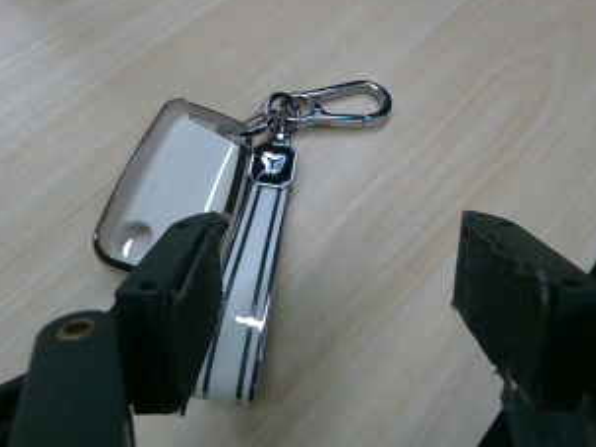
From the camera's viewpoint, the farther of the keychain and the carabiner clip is the carabiner clip.
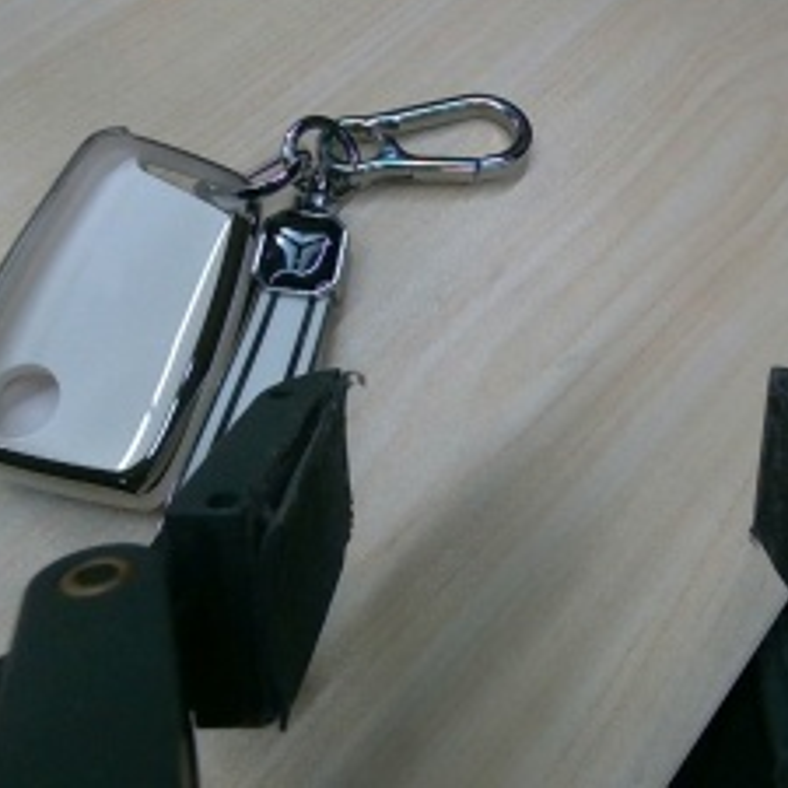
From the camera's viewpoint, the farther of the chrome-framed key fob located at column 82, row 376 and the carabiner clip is the carabiner clip.
